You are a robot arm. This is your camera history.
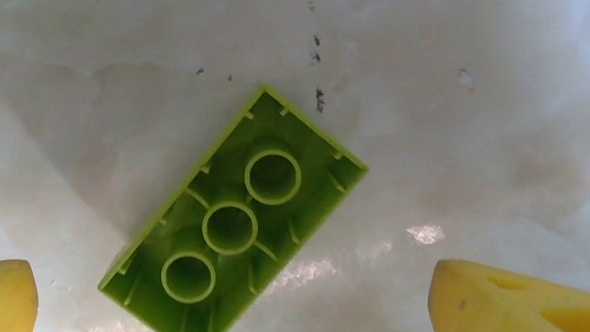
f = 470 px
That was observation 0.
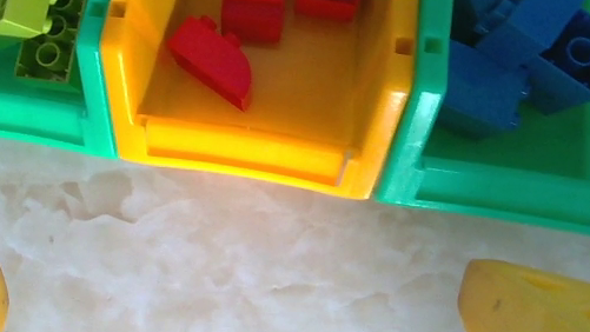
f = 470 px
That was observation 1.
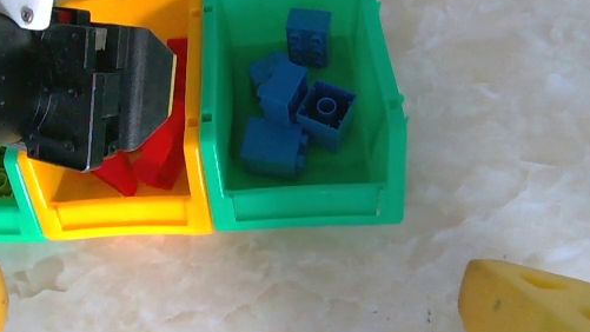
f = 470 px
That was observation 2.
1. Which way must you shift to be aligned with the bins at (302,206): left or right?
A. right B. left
A
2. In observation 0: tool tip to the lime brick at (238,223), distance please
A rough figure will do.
2 centimetres
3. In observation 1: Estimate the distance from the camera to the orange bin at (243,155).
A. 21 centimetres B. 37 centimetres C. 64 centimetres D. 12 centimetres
A
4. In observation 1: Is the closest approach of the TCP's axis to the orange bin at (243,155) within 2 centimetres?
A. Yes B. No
B
